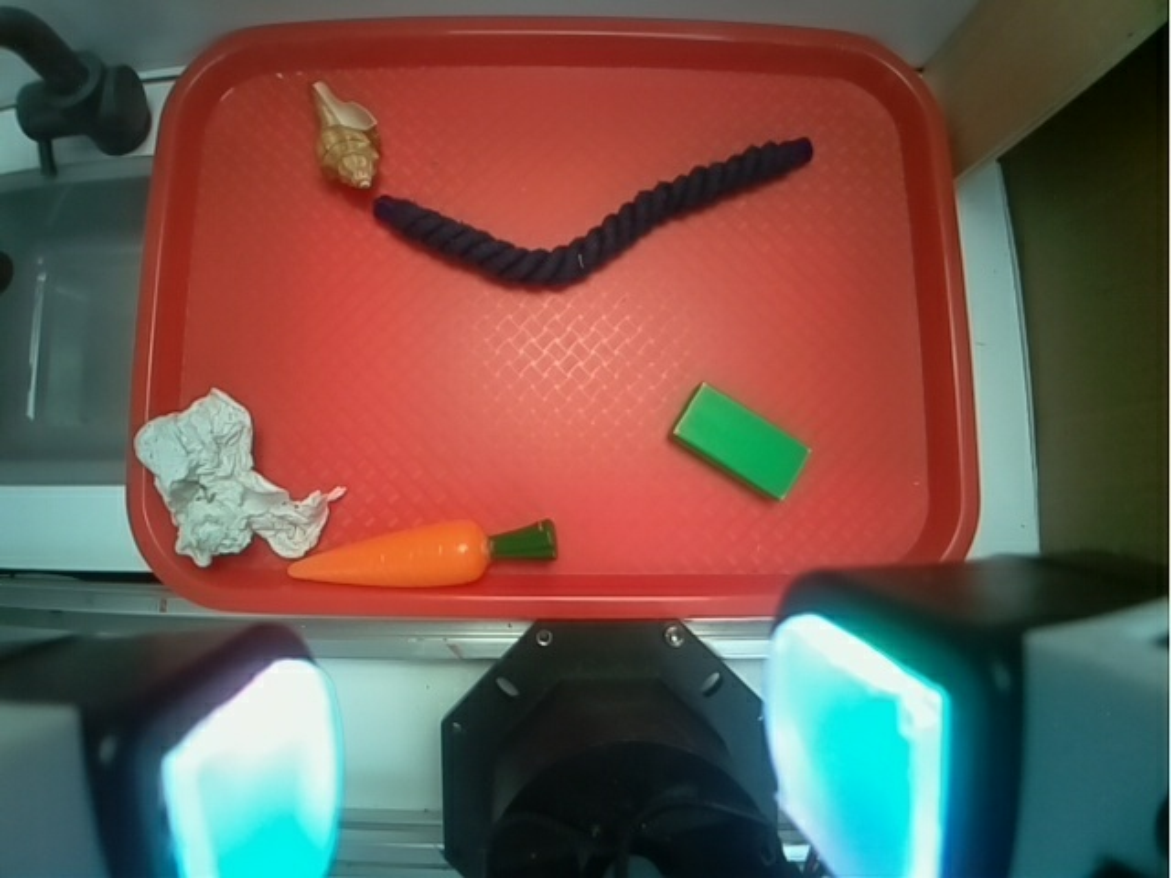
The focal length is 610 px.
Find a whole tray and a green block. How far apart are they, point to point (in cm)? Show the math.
Whole tray: pixel (547, 394), depth ≈ 29.3 cm
Green block: pixel (740, 439), depth ≈ 28.1 cm
Offset across the image ≈ 9.2 cm
Depth offset = 29.3 - 28.1 = 1.2 cm
Straight-line distance = √(offset across the image² + depth offset²) = √(9.2² + 1.2²) = 9.3 cm
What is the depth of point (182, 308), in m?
0.29
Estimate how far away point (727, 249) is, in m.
0.30
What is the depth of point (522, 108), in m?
0.30
